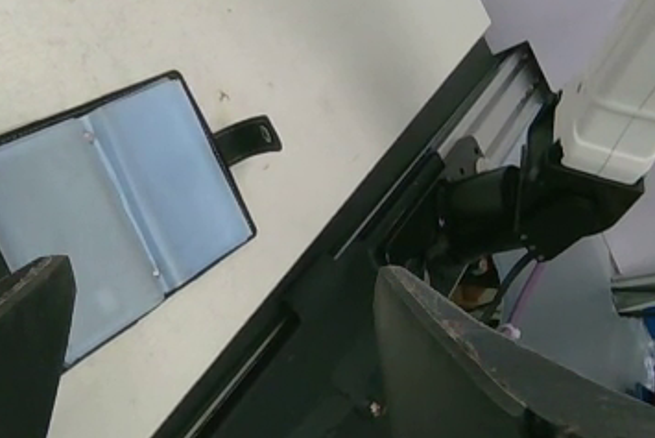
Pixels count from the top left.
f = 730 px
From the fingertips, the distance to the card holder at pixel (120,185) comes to 21.2 cm.
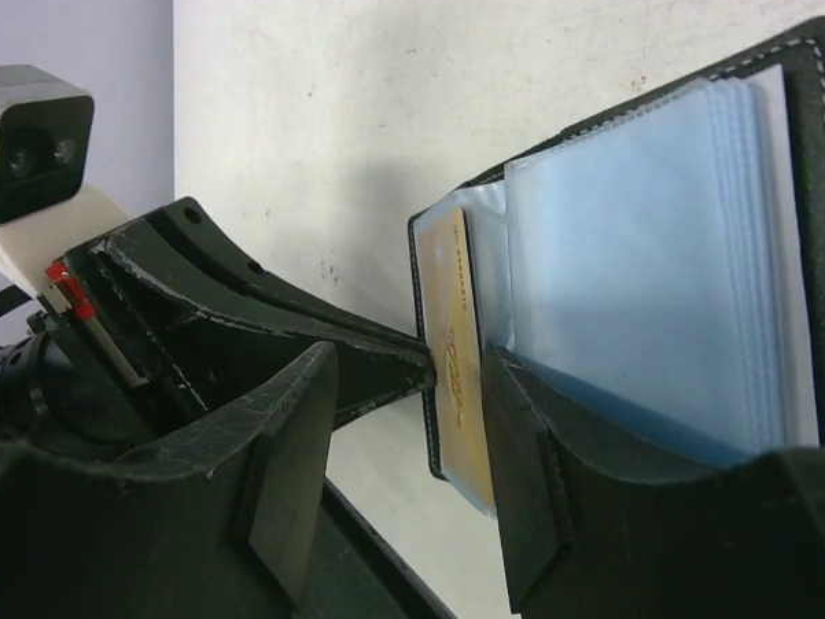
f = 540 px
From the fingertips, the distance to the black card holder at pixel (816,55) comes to 11.0 cm.
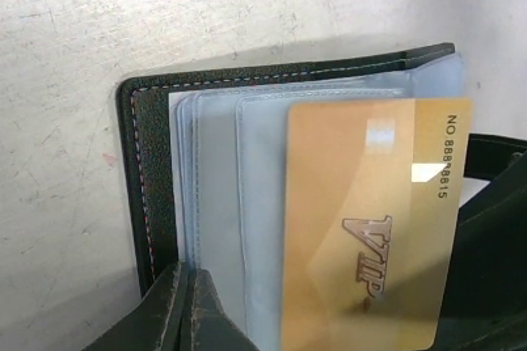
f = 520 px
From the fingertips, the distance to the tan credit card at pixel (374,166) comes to 6.4 cm.
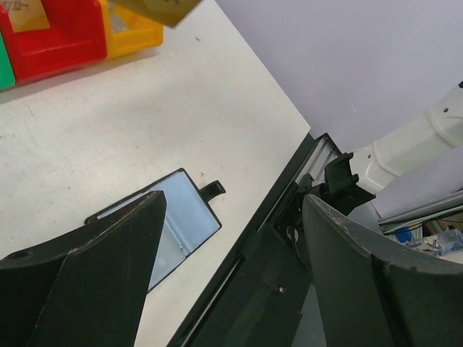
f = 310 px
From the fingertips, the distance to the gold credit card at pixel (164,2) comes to 18.4 cm.
